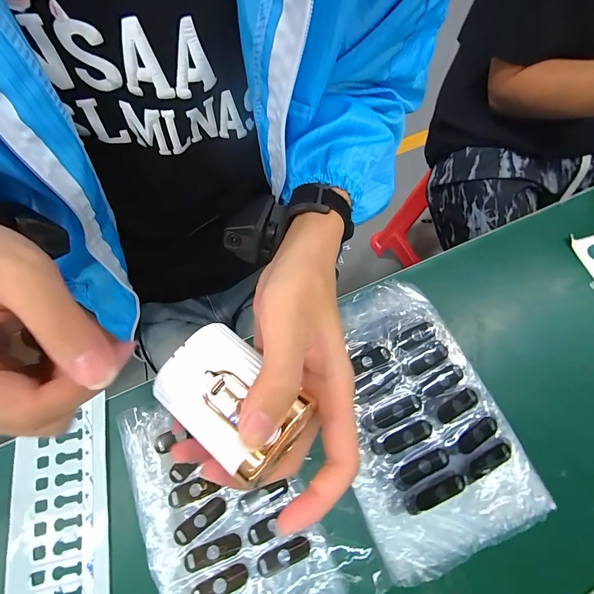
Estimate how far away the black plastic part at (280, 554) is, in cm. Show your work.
Edge pixels: (257, 569), (309, 543)
Real span ≈ 4.4 cm
Span in pixels = sqrt((309 - 257)^2 + (569 - 543)^2) = 58 px
Focal length ≈ 330 px
Depth = focal length * real span / span in pixels = 330 * 4.4 / 58 = 25.0 cm
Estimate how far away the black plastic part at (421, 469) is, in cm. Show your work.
Edge pixels: (394, 483), (446, 453)
Real span ≈ 4.5 cm
Span in pixels = sqrt((446 - 394)^2 + (483 - 453)^2) = 60 px
Depth = focal length * real span / span in pixels = 330 * 4.5 / 60 = 24.8 cm
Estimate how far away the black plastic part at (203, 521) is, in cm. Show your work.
Edge pixels: (175, 541), (224, 500)
Real span ≈ 4.9 cm
Span in pixels = sqrt((224 - 175)^2 + (541 - 500)^2) = 64 px
Depth = focal length * real span / span in pixels = 330 * 4.9 / 64 = 25.3 cm
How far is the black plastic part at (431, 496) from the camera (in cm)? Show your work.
Edge pixels: (405, 507), (463, 477)
Real span ≈ 4.9 cm
Span in pixels = sqrt((463 - 405)^2 + (507 - 477)^2) = 65 px
Depth = focal length * real span / span in pixels = 330 * 4.9 / 65 = 24.9 cm
